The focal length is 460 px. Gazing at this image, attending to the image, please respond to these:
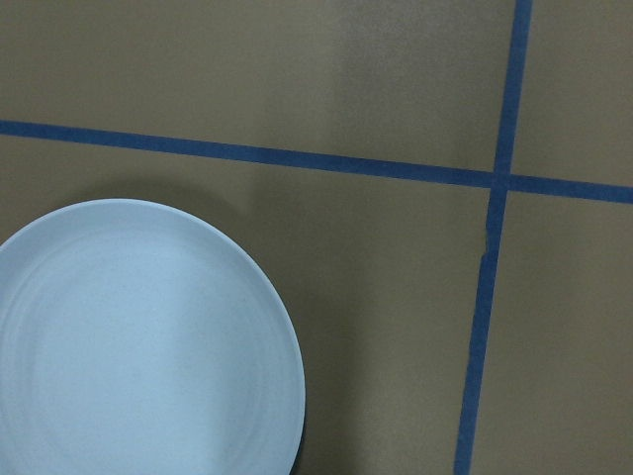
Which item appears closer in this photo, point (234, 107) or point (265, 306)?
point (265, 306)

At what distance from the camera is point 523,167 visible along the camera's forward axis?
27.7 centimetres

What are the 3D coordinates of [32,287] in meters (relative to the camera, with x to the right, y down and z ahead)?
(-0.181, 0.033, 0.289)

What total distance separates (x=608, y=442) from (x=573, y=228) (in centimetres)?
13.1

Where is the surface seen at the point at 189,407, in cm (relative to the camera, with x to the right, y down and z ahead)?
(-8.1, 10.9, 29.0)

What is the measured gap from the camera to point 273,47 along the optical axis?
0.291m

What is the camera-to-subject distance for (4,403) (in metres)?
0.292

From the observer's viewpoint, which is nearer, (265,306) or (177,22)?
(265,306)

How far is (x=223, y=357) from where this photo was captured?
0.287 meters

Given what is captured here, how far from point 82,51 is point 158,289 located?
16.6cm

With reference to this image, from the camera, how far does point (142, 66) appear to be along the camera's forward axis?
0.980 ft

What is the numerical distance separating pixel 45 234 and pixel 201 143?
0.109 meters

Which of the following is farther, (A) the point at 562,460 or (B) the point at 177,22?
(B) the point at 177,22

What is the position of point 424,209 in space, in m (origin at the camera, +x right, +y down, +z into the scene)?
(0.066, -0.016, 0.282)

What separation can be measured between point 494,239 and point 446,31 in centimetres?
13.2

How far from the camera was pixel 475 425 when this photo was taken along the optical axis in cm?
27.9

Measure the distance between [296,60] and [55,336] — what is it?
235 millimetres

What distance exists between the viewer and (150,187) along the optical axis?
0.981 ft

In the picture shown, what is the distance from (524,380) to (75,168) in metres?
0.316

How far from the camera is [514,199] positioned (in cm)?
27.7

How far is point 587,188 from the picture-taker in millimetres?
274
